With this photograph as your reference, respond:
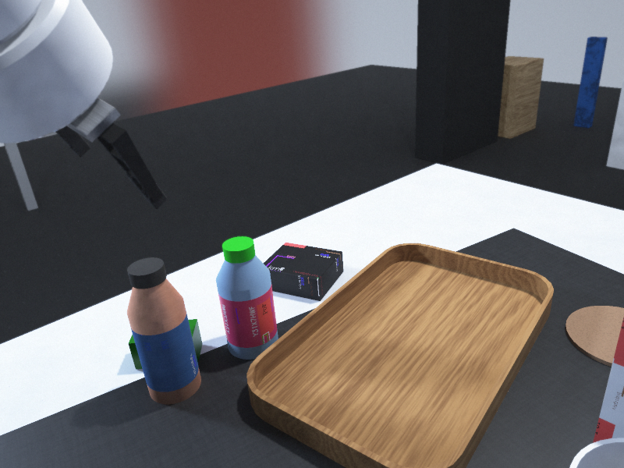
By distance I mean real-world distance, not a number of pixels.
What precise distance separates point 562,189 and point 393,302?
2.257 m

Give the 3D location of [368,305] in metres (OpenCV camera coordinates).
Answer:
(0.064, 0.081, 0.580)

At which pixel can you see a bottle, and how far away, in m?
(246, 299), 0.484 m

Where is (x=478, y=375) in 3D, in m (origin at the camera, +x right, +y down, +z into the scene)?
(0.153, 0.130, 0.468)

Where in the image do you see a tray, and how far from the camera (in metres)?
(403, 359), 0.495 metres

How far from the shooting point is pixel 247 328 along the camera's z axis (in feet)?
1.637

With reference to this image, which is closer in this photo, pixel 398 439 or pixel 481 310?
pixel 398 439

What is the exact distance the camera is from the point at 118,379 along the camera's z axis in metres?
0.505

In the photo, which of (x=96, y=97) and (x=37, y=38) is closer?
(x=37, y=38)

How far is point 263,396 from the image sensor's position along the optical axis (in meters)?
0.432

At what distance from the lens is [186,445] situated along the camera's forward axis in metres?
0.425

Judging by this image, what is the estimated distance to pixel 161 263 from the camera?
0.434 metres

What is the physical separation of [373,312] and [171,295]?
0.759 ft

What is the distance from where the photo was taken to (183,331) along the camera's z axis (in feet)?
1.478

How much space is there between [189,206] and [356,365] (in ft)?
7.533

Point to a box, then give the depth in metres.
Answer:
(304, 270), 0.607 metres

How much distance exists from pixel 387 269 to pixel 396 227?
12.9cm

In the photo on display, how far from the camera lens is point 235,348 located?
515mm

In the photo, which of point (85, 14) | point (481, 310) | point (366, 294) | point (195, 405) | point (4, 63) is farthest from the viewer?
point (366, 294)

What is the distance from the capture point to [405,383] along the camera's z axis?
18.36 inches
